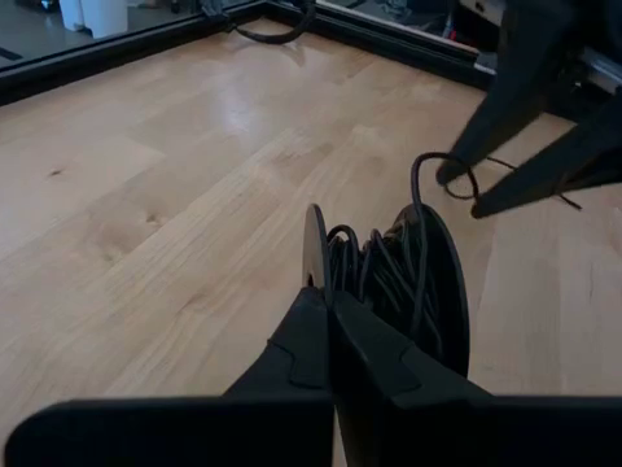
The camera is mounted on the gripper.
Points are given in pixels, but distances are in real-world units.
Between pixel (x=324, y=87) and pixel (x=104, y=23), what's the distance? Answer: My estimate is 259 centimeters.
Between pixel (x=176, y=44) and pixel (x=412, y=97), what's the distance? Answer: My estimate is 25 centimeters.
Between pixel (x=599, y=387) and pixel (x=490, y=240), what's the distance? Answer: My estimate is 10 centimeters.
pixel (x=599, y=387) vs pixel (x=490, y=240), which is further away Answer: That's pixel (x=490, y=240).
